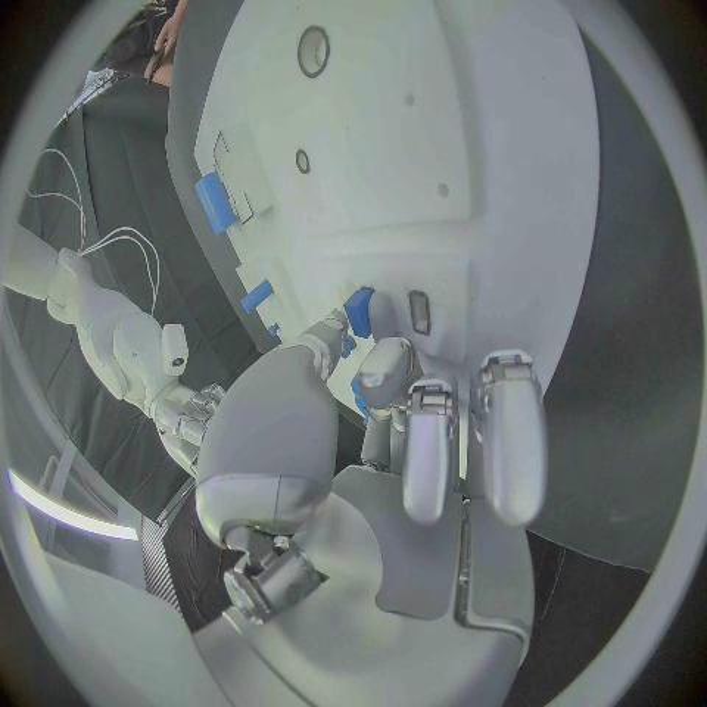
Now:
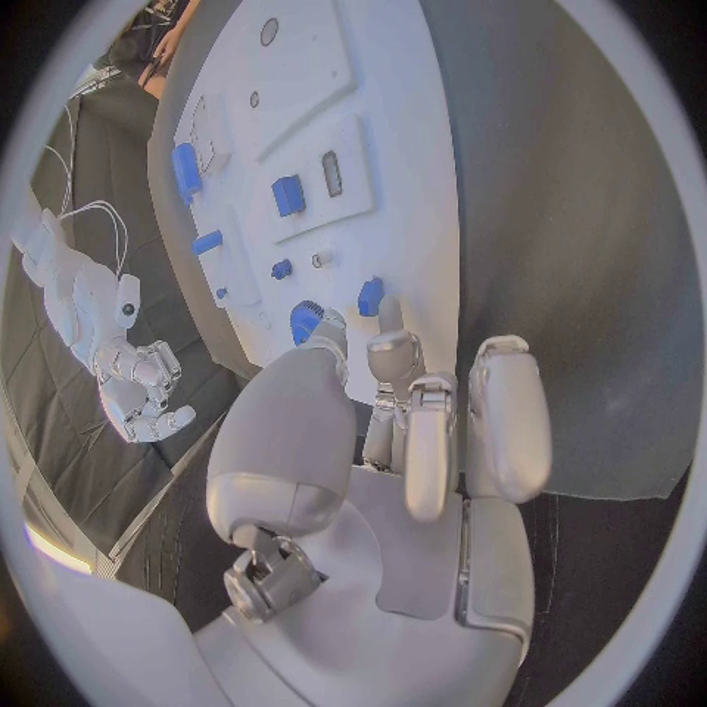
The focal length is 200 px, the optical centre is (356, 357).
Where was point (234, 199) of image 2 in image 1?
[283, 254]
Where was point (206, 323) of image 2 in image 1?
[251, 322]
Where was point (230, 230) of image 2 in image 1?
[281, 284]
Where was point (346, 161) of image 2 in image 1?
[439, 306]
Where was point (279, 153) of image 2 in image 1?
[343, 241]
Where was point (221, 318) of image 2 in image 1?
[268, 329]
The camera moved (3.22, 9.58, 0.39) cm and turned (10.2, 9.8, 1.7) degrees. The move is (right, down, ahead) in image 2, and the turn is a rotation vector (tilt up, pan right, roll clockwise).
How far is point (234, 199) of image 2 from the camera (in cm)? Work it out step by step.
Match in image 1: (283, 254)
Lens distortion: too large to triangulate
Depth: about 17.5 cm
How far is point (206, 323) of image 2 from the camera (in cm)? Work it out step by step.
Match in image 1: (251, 322)
Lens distortion: too large to triangulate
Depth: about 46.7 cm
